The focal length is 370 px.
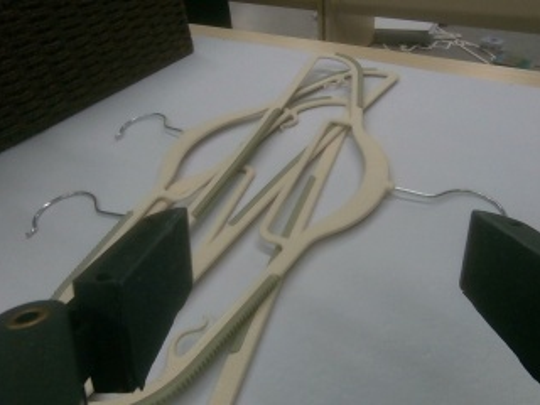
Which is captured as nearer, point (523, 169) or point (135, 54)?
point (523, 169)

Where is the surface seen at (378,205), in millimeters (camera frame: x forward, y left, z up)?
(250, -75, -2)

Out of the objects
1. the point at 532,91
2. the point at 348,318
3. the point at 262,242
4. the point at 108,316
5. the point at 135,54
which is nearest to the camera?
the point at 108,316

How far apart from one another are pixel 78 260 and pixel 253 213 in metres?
0.12

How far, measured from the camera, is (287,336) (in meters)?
0.19

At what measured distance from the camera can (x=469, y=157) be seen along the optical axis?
0.27 m

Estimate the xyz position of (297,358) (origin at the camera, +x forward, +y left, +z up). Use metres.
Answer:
(0.181, -0.014, -0.077)

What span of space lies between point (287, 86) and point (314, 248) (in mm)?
228

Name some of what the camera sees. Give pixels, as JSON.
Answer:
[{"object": "hangers", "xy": [274, 178]}]

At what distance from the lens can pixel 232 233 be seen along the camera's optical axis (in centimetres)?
24.7

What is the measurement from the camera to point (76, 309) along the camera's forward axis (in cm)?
6.8

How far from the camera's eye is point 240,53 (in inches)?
19.50

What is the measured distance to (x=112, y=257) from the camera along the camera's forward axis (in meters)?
0.08

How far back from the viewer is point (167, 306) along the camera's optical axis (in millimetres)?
85

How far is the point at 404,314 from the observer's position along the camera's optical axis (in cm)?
19.0

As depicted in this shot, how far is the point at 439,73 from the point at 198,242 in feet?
1.02

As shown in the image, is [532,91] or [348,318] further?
[532,91]

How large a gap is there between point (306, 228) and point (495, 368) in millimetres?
127
